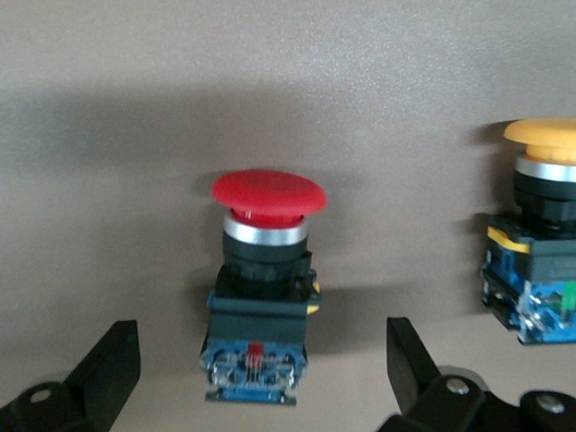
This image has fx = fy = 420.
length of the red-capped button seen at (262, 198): 37mm
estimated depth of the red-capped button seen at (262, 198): 132mm
